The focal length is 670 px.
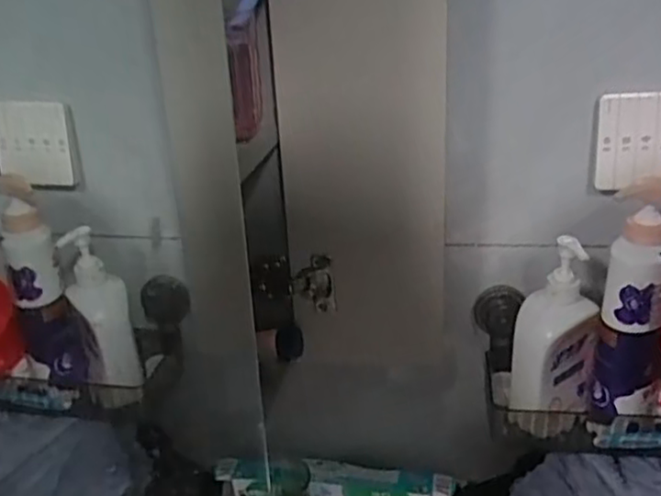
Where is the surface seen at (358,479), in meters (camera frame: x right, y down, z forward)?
(0.032, 0.262, 0.759)

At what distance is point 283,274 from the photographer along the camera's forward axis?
64.1 cm

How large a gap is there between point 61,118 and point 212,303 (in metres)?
0.253

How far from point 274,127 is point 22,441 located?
0.432m

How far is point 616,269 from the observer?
58.2cm

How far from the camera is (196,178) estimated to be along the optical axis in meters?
0.582

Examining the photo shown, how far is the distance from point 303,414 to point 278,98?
13.00 inches

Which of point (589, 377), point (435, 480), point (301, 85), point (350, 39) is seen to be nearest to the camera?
point (350, 39)

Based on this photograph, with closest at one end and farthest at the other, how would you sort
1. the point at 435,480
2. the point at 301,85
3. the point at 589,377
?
the point at 301,85
the point at 589,377
the point at 435,480

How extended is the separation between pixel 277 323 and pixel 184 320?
0.509 feet

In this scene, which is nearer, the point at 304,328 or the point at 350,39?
the point at 350,39

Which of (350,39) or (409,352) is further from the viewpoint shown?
(409,352)

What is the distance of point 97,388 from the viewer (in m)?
0.707

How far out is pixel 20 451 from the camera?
703mm

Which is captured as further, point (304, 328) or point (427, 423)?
point (427, 423)

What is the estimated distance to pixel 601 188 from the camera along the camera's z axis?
24.71 inches

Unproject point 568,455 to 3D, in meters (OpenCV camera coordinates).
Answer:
(0.226, 0.196, 0.635)

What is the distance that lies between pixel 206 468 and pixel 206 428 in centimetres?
5.1

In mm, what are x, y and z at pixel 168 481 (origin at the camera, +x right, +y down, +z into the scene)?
(-197, 284, 816)

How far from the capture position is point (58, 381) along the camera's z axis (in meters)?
0.716

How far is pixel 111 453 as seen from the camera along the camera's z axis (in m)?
0.697

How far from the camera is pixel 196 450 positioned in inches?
32.44

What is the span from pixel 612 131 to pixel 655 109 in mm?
40
